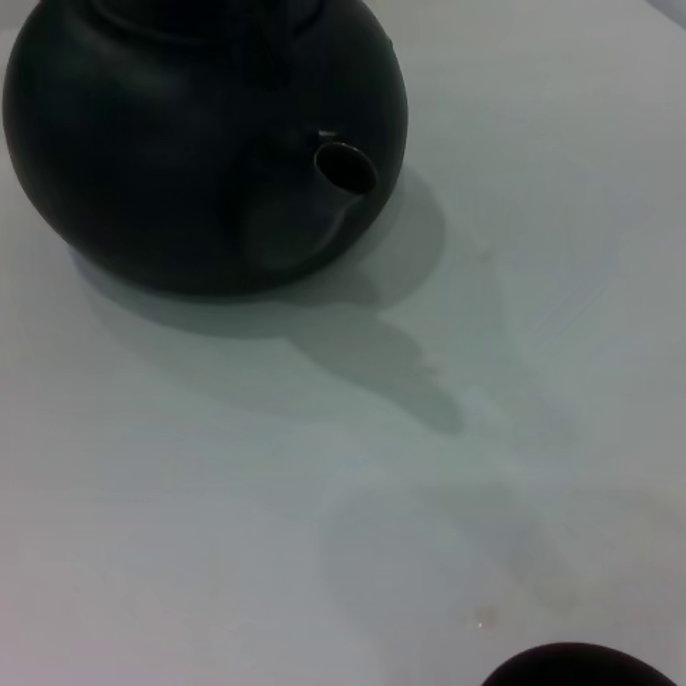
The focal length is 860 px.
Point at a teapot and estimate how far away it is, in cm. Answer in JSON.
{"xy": [209, 146], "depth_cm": 23.3}
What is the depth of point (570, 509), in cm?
24.4
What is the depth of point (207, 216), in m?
0.24
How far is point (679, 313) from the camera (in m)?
0.30
